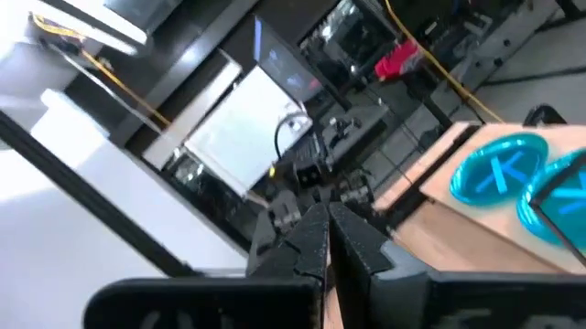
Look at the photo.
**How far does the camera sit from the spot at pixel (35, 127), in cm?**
316.0

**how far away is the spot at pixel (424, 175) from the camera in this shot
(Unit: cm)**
72.8

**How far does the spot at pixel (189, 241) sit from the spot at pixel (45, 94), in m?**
2.230

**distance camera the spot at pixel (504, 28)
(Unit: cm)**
327.2

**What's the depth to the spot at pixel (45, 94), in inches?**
125.3

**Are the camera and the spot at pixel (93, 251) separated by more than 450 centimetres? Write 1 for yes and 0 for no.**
0

